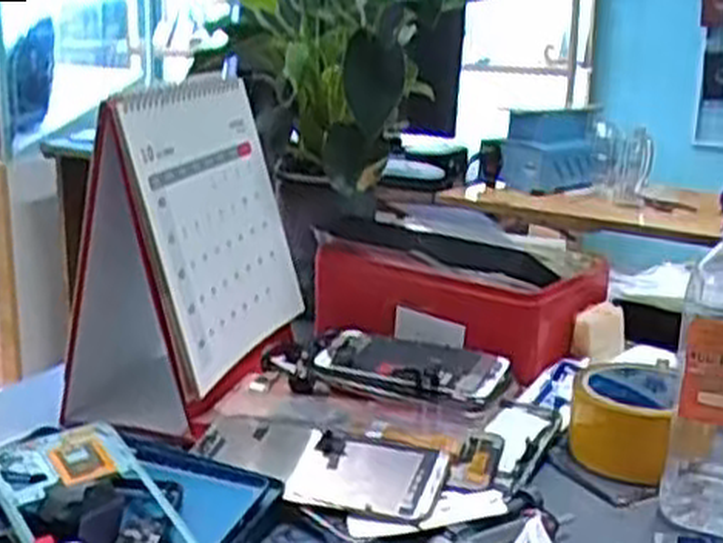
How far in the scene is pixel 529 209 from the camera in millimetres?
1608

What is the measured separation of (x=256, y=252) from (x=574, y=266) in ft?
0.873

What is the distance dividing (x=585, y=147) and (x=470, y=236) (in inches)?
37.35

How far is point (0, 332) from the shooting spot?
226.8 centimetres

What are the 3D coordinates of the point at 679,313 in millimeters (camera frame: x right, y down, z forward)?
(274, 37, 836)

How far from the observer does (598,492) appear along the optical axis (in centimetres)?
60.6

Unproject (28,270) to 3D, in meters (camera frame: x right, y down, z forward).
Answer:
(-0.772, -0.002, 2.275)

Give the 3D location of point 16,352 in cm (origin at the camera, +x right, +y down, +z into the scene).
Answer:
(-80.3, 18.8, 228.2)

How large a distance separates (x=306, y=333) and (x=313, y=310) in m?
0.028

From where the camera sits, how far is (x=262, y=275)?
799mm

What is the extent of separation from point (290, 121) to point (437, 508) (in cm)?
41.7

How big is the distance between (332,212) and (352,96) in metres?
0.109

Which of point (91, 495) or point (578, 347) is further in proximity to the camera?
point (578, 347)

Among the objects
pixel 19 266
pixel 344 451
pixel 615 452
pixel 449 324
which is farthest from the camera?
pixel 19 266

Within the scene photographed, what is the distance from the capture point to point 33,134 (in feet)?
7.761

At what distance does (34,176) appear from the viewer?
2183 mm

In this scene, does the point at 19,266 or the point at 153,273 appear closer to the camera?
the point at 153,273

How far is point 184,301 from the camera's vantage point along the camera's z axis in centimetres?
66.3

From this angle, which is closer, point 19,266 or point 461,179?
point 461,179

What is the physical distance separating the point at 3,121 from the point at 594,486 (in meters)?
2.017

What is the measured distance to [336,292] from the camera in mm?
862

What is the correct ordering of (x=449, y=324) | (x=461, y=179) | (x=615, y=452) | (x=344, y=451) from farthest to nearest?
1. (x=461, y=179)
2. (x=449, y=324)
3. (x=615, y=452)
4. (x=344, y=451)

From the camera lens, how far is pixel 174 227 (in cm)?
66.9
